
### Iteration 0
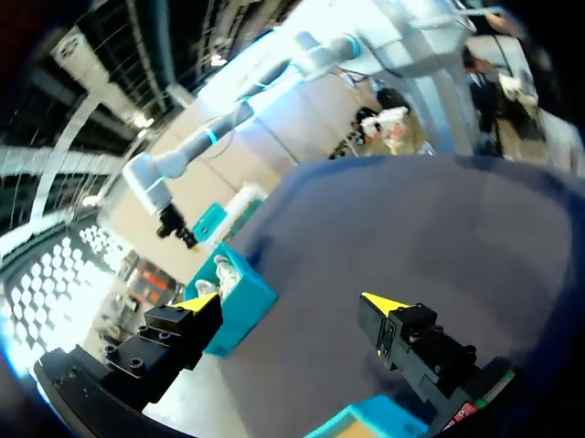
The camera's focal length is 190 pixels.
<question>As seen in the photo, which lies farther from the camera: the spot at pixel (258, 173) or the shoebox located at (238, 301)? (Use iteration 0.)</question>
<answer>The spot at pixel (258, 173)</answer>
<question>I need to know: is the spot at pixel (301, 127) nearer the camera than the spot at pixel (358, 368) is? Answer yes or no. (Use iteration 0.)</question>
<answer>No</answer>

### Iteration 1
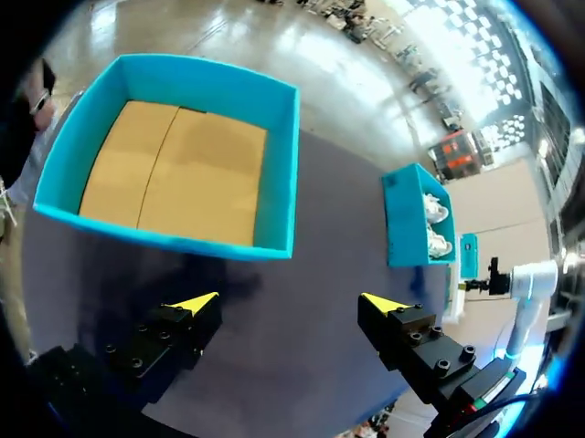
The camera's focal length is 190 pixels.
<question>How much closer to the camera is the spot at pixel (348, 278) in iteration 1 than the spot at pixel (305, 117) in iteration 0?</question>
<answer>189 cm</answer>
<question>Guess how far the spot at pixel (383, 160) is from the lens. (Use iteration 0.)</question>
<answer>64 cm</answer>
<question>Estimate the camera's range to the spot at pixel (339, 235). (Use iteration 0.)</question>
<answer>56 cm</answer>
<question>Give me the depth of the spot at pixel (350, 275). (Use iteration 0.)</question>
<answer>44 cm</answer>
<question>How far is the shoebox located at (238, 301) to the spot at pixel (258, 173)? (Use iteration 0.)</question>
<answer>205 cm</answer>
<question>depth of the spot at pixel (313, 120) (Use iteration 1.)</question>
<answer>164 cm</answer>
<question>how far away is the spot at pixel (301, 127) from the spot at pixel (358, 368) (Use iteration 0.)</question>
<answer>259 cm</answer>
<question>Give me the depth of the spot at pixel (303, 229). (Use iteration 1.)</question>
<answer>41 cm</answer>
